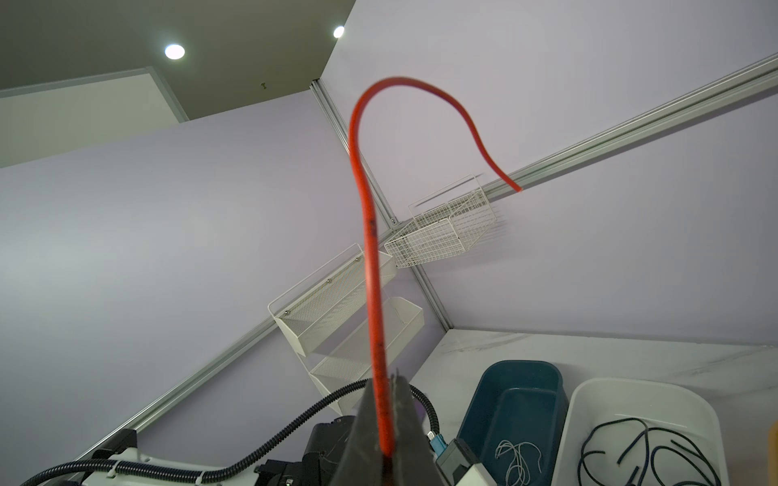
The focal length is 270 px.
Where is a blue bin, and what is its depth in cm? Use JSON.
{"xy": [517, 409], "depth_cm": 56.5}
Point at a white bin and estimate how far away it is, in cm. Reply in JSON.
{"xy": [606, 399], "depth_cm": 45.7}
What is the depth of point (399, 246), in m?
0.897
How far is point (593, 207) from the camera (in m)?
0.533
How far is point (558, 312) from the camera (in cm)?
69.1
